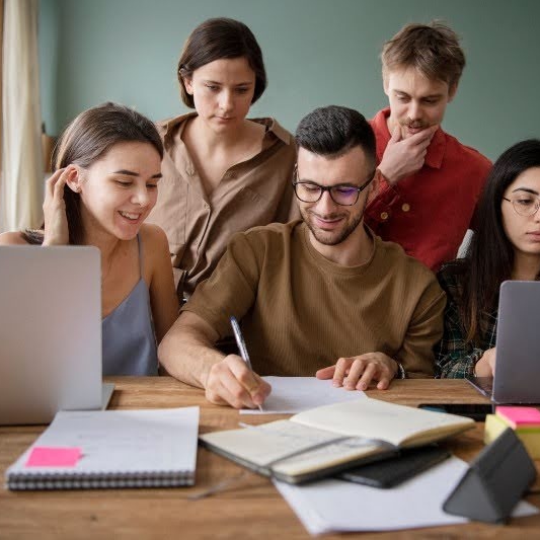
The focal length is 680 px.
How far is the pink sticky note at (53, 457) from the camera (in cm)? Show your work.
Edge pixels: (27, 456), (81, 458)
Actual size ≈ 6.9 cm
Size in the image = √((81 - 27)² + (458 - 456)²) = 54 px
Depth = focal length × actual size / size in the image = 680 × 6.9 / 54 = 86.9 cm
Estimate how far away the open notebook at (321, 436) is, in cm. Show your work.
Edge pixels: (201, 441), (474, 422)
Actual size ≈ 37.7 cm
Size in the image = √((474 - 201)² + (441 - 422)²) = 274 px
Depth = focal length × actual size / size in the image = 680 × 37.7 / 274 = 93.6 cm
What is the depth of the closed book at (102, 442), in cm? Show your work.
Edge pixels: (7, 469), (195, 464)
Actual size ≈ 24.7 cm
Size in the image = √((195 - 7)² + (469 - 464)²) = 188 px
Depth = focal length × actual size / size in the image = 680 × 24.7 / 188 = 89.3 cm
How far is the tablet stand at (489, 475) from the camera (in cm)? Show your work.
Edge pixels: (511, 427), (450, 515)
Actual size ≈ 12.3 cm
Size in the image = √((511 - 450)² + (515 - 427)²) = 107 px
Depth = focal length × actual size / size in the image = 680 × 12.3 / 107 = 78.2 cm
